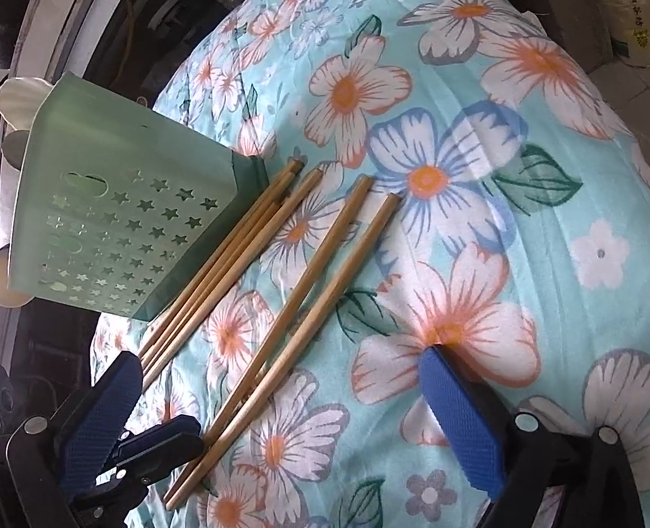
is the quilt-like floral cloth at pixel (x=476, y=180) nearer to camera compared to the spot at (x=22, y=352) yes
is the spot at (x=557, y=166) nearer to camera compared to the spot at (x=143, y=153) yes
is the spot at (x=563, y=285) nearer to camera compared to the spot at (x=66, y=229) yes
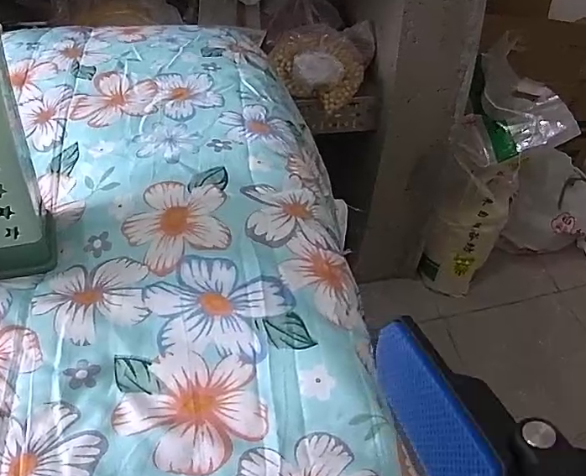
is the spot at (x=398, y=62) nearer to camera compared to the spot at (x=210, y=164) no
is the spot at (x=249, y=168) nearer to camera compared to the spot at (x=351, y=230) yes
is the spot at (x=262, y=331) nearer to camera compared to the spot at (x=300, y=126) yes
